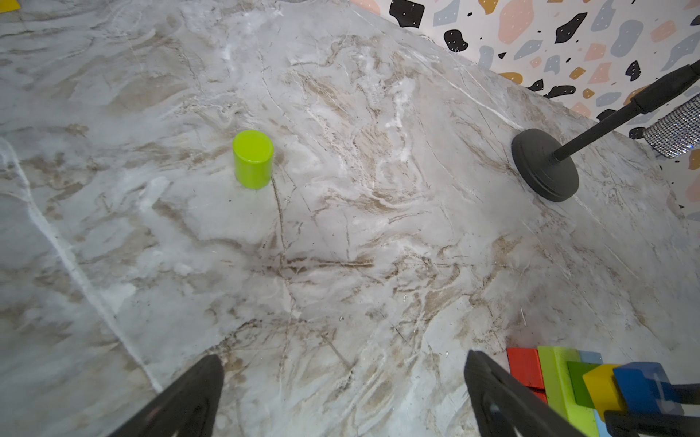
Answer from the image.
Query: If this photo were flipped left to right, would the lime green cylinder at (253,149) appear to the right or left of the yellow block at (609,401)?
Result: right
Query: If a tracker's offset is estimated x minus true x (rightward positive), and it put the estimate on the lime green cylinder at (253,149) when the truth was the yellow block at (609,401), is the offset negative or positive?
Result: negative
